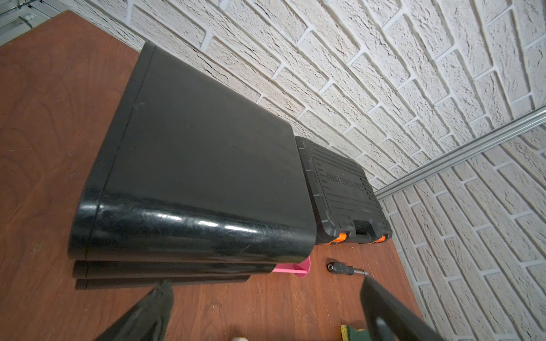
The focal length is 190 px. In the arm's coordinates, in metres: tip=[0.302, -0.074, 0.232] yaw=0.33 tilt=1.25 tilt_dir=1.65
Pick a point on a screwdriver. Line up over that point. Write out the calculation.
Screwdriver: at (338, 268)
Going straight down, the gripper lands at: (225, 298)
Gap right in the image ≈ 0.355 m
Gap up in the image ≈ 0.110 m
Image right, in the arm's axes = (cos(yaw), sin(yaw)) = (cos(0.33), sin(0.33)) = (0.946, 0.324)
Image up, in the arm's axes = (-sin(yaw), cos(yaw)) = (-0.324, 0.946)
Move = gap right · image right + gap up · image up = 0.355 · (0.946, 0.324) + 0.110 · (-0.324, 0.946) = (0.300, 0.219) m
Target = tip + move = (0.302, -0.074) + (0.300, 0.219) = (0.602, 0.145) m
Length of the move = √(0.300² + 0.219²) = 0.371 m
Lined up before the move (within 0.02 m)? 0.371 ≥ 0.02, so no
